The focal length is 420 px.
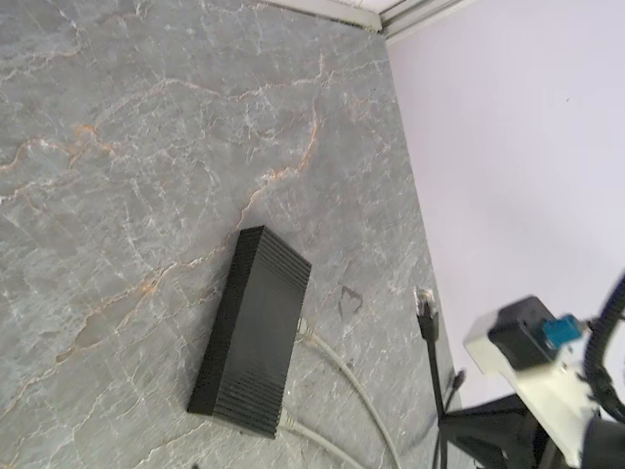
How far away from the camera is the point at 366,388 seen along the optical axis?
0.467m

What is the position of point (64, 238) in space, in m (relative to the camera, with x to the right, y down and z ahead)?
(-0.146, 0.002, 0.237)

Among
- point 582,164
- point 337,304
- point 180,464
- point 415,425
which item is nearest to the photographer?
point 180,464

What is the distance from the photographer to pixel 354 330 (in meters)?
0.463

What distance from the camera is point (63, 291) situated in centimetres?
23.3

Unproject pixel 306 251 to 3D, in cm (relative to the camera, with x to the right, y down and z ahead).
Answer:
(-0.7, 1.6, 41.8)

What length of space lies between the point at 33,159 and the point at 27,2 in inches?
3.50

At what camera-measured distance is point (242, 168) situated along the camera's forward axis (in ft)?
1.192

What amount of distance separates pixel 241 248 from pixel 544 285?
1.641ft

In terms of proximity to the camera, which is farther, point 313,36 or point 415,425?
point 415,425

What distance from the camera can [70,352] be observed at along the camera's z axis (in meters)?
0.230

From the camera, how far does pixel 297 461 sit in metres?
0.365

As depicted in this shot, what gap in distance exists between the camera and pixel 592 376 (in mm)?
275

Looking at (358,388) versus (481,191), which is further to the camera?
(481,191)

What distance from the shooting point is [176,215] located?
30.3 cm

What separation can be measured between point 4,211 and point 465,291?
641 mm

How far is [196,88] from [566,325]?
297 mm

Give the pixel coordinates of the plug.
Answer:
(423,305)
